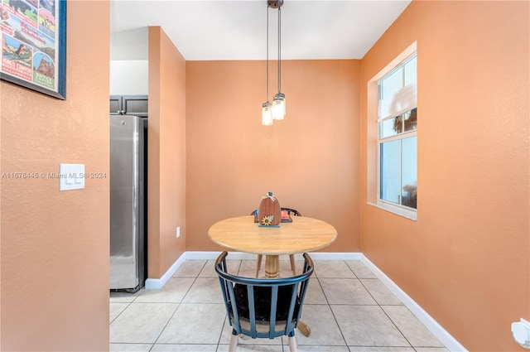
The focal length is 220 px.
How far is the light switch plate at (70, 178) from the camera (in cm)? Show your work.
Edges: (72, 163), (72, 190)
True size ≈ 11.9 cm
Apparent size = 190 − 163 = 27 px
Distance from the camera = focal length × true size / apparent size = 220 × 11.9 / 27 = 97.0 cm
